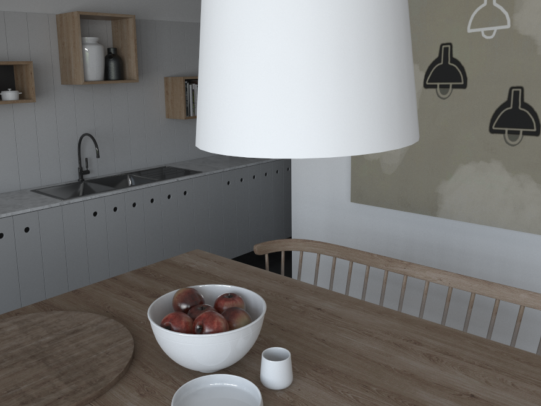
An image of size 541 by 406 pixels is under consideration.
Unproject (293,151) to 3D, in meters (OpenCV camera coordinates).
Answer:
(0.04, -0.09, 0.91)

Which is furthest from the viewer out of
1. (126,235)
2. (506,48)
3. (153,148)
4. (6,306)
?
(153,148)

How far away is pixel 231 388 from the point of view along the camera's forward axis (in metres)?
1.39

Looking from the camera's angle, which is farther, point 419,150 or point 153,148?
point 153,148

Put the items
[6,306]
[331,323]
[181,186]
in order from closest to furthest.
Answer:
1. [331,323]
2. [6,306]
3. [181,186]

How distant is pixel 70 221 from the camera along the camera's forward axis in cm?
341

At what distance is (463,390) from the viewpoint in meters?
1.39

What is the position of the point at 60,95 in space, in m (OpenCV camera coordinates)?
(-1.50, -0.77, 3.81)

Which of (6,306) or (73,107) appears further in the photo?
(73,107)

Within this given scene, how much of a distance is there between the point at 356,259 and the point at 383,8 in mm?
1432

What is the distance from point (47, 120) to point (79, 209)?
79 cm

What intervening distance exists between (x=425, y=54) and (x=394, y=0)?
1786 millimetres

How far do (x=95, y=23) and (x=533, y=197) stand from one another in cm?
315

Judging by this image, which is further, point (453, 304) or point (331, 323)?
point (453, 304)

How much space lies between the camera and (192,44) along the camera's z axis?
4.64 meters

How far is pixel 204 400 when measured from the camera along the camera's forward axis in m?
1.35

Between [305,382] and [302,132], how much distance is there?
30.5 inches

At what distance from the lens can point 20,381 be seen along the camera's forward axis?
1.40 meters

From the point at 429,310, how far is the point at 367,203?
637 mm

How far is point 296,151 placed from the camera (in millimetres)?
906

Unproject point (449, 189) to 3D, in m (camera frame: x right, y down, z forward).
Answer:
(0.86, -0.07, 2.66)

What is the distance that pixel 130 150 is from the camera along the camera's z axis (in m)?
4.34

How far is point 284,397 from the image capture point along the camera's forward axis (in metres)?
1.36
